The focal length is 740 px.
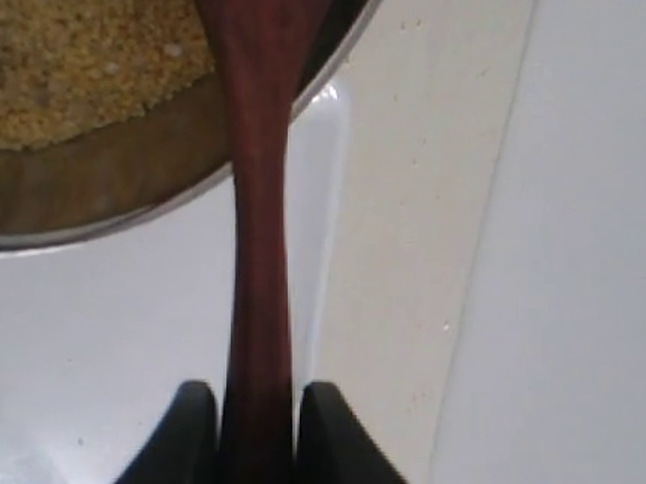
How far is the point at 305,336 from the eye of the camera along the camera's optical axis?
1.094ft

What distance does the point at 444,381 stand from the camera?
0.533 m

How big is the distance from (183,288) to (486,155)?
201 mm

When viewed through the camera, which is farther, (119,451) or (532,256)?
(532,256)

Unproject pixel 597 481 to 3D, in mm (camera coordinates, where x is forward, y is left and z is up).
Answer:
(475, -167, -148)

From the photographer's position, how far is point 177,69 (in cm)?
14.3

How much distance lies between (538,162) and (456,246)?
6.5 centimetres

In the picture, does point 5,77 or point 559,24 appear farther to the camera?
point 559,24

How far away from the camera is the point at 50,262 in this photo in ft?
0.673

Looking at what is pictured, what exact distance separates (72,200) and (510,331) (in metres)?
0.385

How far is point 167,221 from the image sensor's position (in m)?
0.233

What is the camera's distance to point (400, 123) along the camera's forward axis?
313 millimetres

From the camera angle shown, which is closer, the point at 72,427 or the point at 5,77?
the point at 5,77

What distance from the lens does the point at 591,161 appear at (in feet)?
1.217

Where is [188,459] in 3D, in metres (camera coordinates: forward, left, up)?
(0.089, 0.016, -0.027)

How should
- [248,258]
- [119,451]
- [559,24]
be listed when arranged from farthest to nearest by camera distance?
[559,24] > [119,451] > [248,258]

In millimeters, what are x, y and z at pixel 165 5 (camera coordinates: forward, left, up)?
(138, 30, 45)

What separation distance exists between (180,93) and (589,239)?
298mm

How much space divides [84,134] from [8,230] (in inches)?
1.25

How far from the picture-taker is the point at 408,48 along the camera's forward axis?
0.946 ft

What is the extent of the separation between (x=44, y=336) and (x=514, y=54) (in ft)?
0.824

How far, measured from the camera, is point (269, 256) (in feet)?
0.352

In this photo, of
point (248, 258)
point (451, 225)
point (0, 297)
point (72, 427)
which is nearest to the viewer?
point (248, 258)
